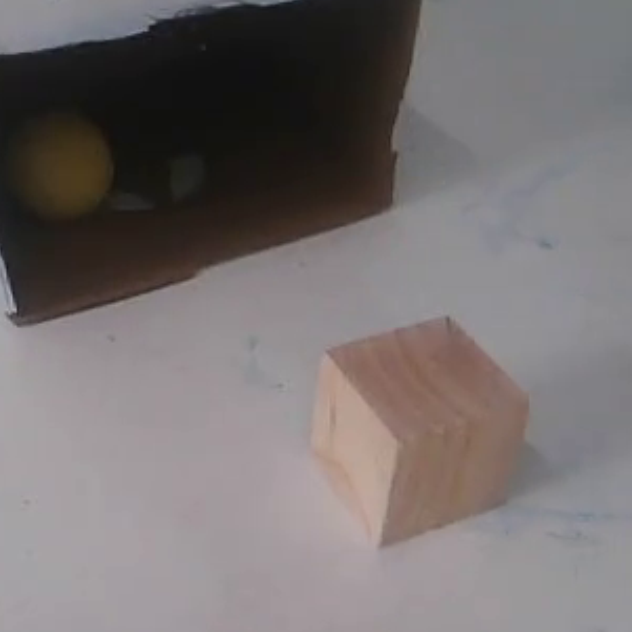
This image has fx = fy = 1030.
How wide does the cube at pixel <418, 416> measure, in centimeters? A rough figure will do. 9
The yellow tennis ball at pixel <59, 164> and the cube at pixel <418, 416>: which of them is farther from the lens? yellow tennis ball
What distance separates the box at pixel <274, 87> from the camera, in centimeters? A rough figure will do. 55
